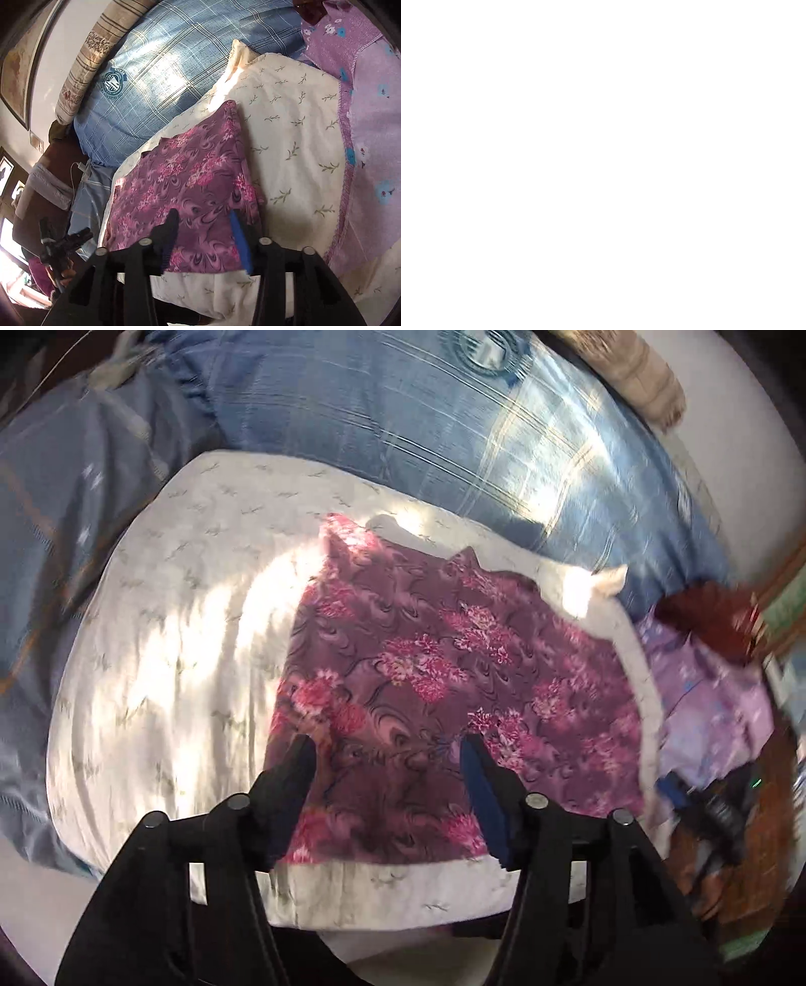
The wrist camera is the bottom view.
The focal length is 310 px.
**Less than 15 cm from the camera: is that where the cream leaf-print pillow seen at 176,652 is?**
No.

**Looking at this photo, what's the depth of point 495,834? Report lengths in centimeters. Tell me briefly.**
The z-distance from the camera to point 495,834 is 7.6 cm.

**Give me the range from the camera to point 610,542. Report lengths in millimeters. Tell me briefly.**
In camera coordinates, point 610,542 has a depth of 472 mm.

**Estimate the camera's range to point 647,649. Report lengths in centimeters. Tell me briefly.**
Point 647,649 sits 53.6 cm from the camera.

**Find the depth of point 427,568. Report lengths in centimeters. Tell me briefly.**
In camera coordinates, point 427,568 has a depth of 31.2 cm.

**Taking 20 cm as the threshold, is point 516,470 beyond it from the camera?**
Yes.

